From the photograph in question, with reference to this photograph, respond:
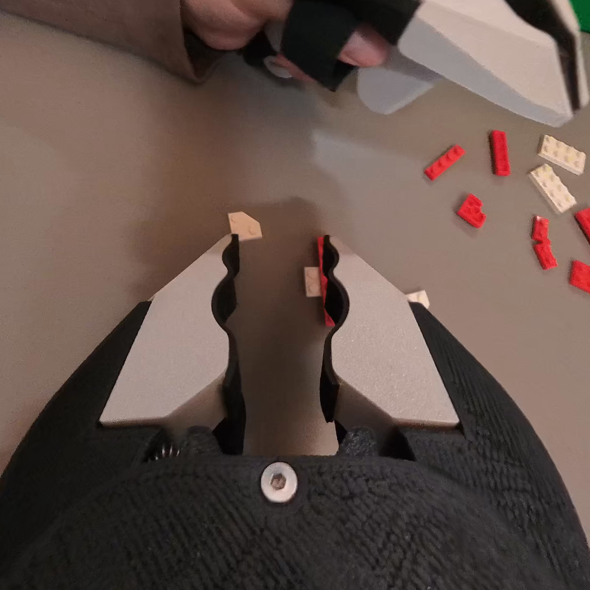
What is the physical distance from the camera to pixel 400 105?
130 mm

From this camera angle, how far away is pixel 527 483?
0.192ft

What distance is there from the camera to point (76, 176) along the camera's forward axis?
6.12 inches

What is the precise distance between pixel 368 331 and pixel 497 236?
0.534 ft

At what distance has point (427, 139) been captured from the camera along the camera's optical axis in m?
0.201

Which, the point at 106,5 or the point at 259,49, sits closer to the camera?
the point at 106,5

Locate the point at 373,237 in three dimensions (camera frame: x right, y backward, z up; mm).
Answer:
(45, -183, 35)

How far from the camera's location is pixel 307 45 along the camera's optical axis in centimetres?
10.9

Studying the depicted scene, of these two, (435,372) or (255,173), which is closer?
(435,372)

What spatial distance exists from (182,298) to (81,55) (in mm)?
182

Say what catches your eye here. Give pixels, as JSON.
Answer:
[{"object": "long red plate", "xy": [323, 278]}, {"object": "white corner plate", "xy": [244, 226]}]

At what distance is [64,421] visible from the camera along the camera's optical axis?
6.4 centimetres

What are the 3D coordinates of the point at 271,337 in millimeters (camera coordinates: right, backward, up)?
(-13, -164, -21)

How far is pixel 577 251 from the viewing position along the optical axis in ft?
0.682

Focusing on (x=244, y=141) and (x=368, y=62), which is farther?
(x=244, y=141)

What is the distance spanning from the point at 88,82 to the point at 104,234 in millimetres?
93

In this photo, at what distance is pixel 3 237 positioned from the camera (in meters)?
0.145

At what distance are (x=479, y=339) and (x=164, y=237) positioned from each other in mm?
184
